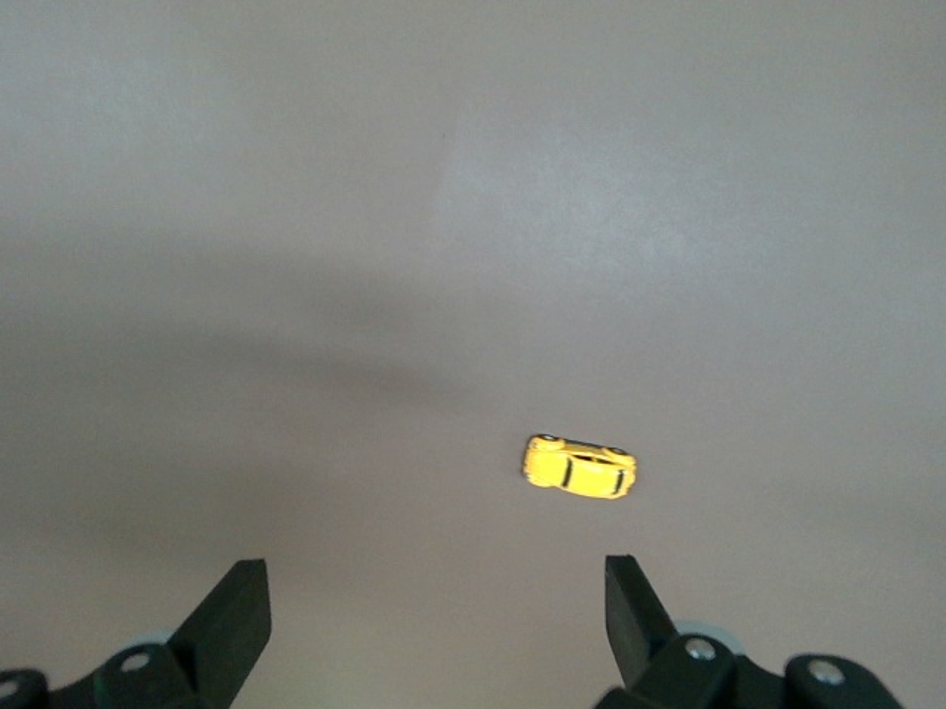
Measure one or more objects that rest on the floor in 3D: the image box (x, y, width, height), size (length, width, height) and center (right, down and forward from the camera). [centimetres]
- yellow toy car: [523, 434, 113, 65]; [10.3, 4.6, 3.7]; [10.1, 10.5, 54.5] cm

